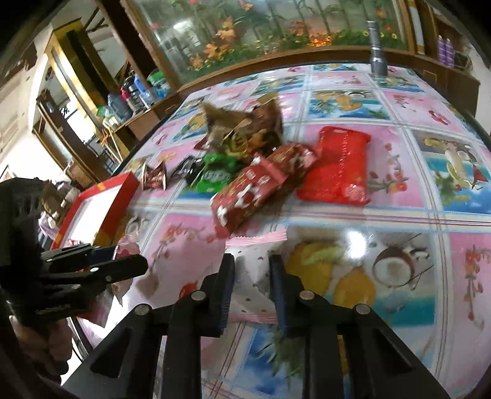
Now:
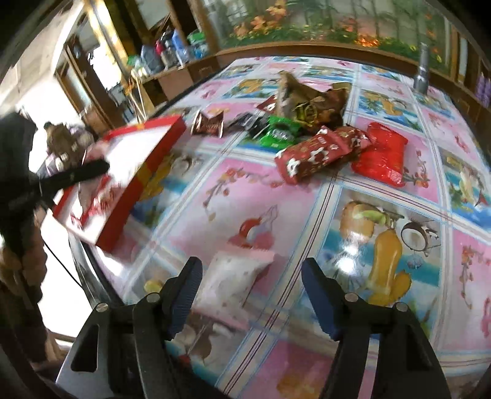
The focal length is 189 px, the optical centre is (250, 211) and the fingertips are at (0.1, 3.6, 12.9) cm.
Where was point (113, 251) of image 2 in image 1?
[91, 320]
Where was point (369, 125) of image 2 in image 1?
[320, 132]
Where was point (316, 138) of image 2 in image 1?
[244, 173]
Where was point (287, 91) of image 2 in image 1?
[208, 124]
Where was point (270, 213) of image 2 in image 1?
[206, 274]
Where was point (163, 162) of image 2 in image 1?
[120, 225]
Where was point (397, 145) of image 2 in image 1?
[356, 148]
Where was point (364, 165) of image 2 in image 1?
[313, 188]
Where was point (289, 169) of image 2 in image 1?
[219, 219]
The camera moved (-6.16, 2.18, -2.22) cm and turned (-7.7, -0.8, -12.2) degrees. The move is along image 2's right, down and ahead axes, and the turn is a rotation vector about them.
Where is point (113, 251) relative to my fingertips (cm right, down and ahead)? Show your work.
Same point in image 1: (91, 320)
Lens distortion: too large to triangulate
Estimated depth ≈ 19.4 cm
Right of the camera ≈ -17.8 cm
Down from the camera ≈ 5.2 cm
Offset = (right, down, depth) - fingertips = (-17.8, 5.2, 19.4) - (0.1, 3.6, 12.9) = (-17.9, 1.6, 6.5) cm
Between the fingers? no
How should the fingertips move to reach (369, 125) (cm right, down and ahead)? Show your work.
Same point in image 1: (320, 132)
Lens distortion: too large to triangulate
Estimated depth ≈ 20.5 cm
Right of the camera ≈ 16.5 cm
Down from the camera ≈ -11.9 cm
Offset = (right, down, depth) - fingertips = (16.5, -11.9, 20.5) - (0.1, 3.6, 12.9) = (16.4, -15.5, 7.6) cm
Between the fingers? no
